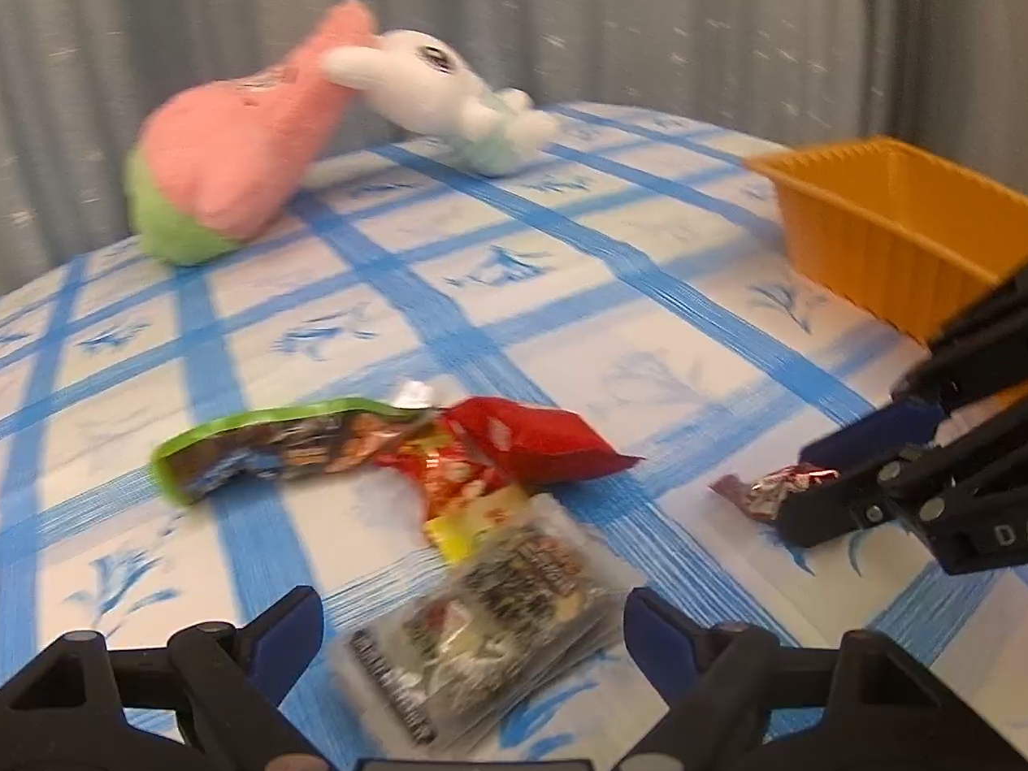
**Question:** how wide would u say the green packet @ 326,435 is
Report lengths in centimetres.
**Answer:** About 2.6 cm, judging by the image.

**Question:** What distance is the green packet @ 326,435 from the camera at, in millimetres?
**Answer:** Close to 217 mm.

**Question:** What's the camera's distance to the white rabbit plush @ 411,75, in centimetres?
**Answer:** Somewhere near 37.2 cm.

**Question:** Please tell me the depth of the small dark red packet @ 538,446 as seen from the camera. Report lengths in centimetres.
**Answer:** Estimated at 18.9 cm.

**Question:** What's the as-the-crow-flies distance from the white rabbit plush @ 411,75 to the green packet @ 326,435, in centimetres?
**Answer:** 30.3 cm or so.

